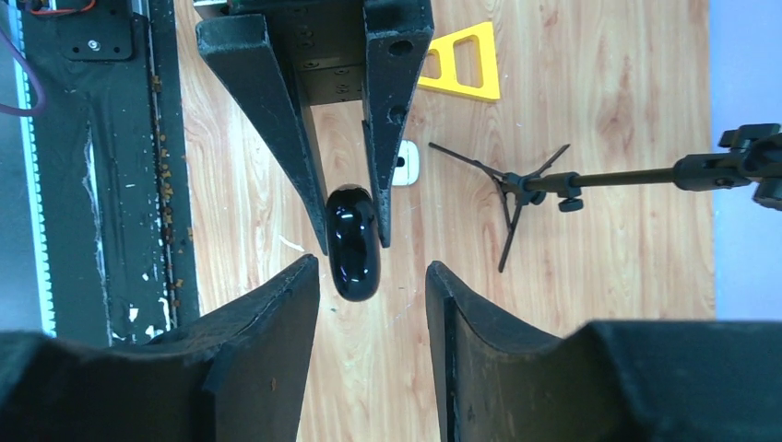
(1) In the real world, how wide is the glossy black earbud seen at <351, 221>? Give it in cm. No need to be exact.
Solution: 2
